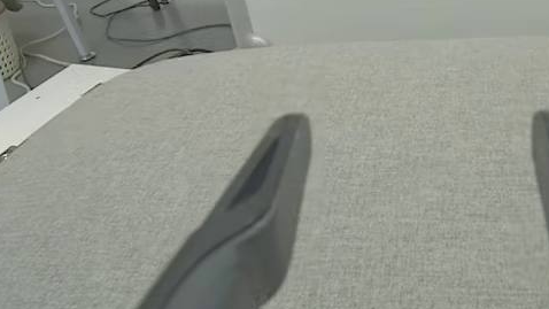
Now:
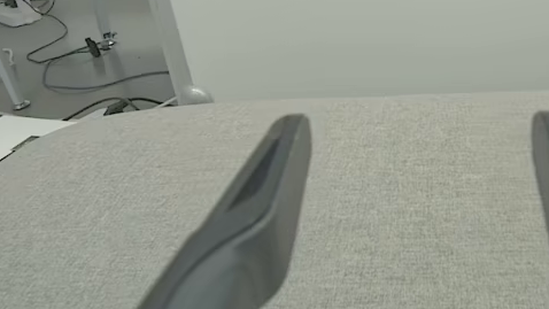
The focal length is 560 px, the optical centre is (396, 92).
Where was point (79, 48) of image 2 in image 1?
[140, 2]
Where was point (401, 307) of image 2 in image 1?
[480, 247]
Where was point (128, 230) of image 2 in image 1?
[200, 166]
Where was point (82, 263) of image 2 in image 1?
[157, 197]
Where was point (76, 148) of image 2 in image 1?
[145, 90]
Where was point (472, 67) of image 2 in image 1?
[537, 15]
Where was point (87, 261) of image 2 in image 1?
[163, 195]
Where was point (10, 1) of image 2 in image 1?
out of view
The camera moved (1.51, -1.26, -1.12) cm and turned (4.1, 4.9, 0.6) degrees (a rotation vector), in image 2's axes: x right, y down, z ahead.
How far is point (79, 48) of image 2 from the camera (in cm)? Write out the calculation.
Same point in image 1: (140, 2)
Lens distortion: small
Without the rotation = (140, 2) rotated by (-4.1, -4.9, -0.6) degrees = (81, 43)
Disparity in y = 43 − 48 = -5 px, too small to triangulate
Depth ≈ 153.4 cm
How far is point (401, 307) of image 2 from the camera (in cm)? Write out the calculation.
Same point in image 1: (480, 247)
Lens distortion: small
Without the rotation = (480, 247) rotated by (-4.1, -4.9, -0.6) degrees = (435, 289)
Disparity in x = 435 − 401 = 34 px
Pixels from centre = 435 − 396 = 39 px
Depth = (focal length × move right − pixels from centre × move ahead) ÷ disparity = (560 × 1.51 − 39 × (-1.12)) ÷ 34 = (845.6 − (-43.68)) ÷ 34 = 889.28 ÷ 34 = 26.2 cm
